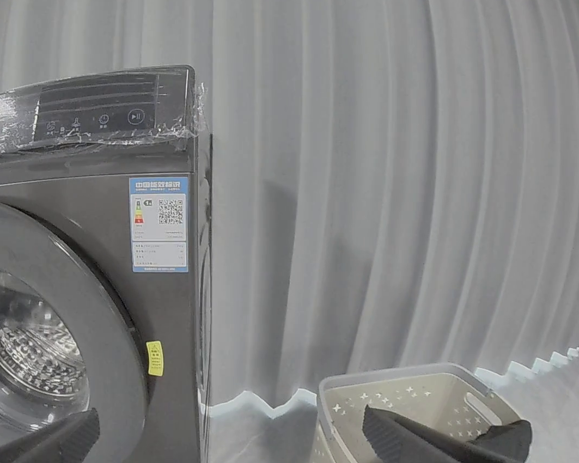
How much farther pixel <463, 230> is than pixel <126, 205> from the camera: 62 cm.
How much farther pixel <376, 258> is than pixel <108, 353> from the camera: 54 cm.
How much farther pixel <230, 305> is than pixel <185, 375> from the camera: 45 cm.
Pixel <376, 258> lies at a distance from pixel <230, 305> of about 44 cm.
